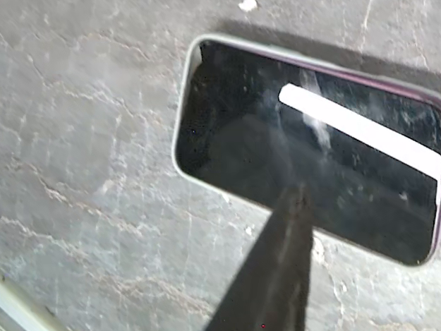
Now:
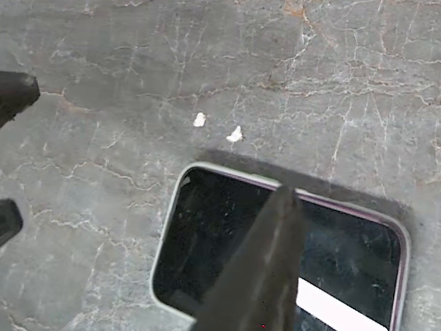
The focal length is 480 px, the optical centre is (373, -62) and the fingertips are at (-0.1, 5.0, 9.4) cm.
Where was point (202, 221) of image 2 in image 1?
[220, 95]
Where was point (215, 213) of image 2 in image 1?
[233, 87]
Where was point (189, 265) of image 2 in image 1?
[211, 138]
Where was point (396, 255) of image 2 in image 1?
out of view
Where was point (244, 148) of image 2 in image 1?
[260, 17]
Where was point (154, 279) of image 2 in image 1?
[177, 150]
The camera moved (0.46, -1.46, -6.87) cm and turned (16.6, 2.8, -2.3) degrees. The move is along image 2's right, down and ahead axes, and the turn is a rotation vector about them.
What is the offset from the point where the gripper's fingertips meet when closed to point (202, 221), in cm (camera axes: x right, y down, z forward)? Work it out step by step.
Same point in image 1: (220, 95)
Lens distortion: small, but non-square pixels can throw off triangulation
Estimated depth ≈ 28.8 cm
Right of the camera ≈ -10.3 cm
Down from the camera ≈ 16.0 cm
Offset = (right, down, depth) − fingertips = (-10.3, 16.0, 28.8) − (-0.1, 5.0, 9.4) = (-10.2, 11.0, 19.4) cm
Between the fingers? no
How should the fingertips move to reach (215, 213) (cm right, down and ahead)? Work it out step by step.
Same point in image 1: (233, 87)
Lens distortion: small, but non-square pixels can throw off triangulation
Estimated depth ≈ 28.8 cm
Right of the camera ≈ -9.6 cm
Down from the camera ≈ 15.5 cm
Offset = (right, down, depth) − fingertips = (-9.6, 15.5, 28.8) − (-0.1, 5.0, 9.4) = (-9.5, 10.5, 19.4) cm
Between the fingers? no
